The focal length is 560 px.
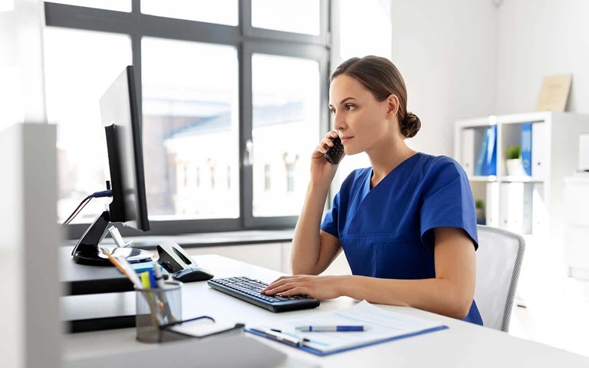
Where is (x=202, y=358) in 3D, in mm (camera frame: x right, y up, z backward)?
(-119, -225, -726)

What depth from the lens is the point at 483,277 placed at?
1453 mm

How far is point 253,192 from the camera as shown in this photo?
334 cm

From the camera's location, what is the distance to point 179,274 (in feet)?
4.90

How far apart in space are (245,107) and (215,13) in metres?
0.56

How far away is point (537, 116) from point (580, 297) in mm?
952

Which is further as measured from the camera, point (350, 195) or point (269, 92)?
point (269, 92)

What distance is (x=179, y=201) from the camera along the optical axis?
10.3 feet

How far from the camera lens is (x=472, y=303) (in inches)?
54.1

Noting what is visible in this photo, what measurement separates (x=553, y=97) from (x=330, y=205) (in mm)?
1462

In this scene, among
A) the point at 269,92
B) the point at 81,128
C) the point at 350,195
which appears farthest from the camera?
the point at 269,92

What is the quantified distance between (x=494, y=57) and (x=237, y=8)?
5.62 ft

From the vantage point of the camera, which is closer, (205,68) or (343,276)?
(343,276)

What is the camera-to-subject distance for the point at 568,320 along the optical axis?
2.82m

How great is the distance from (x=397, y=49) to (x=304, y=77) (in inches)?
24.2

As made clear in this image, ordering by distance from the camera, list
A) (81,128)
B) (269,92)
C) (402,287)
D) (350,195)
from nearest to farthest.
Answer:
(402,287)
(350,195)
(81,128)
(269,92)

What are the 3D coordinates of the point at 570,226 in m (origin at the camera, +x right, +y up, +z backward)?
(1.32, -0.20, -2.69)

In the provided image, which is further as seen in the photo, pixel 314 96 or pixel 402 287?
pixel 314 96

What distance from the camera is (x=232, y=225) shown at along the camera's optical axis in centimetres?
328

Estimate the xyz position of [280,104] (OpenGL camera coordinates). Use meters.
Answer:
(-0.09, 0.49, -3.46)

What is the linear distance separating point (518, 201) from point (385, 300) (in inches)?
84.9

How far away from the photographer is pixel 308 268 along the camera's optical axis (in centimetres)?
170

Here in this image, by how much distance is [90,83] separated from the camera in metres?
2.88
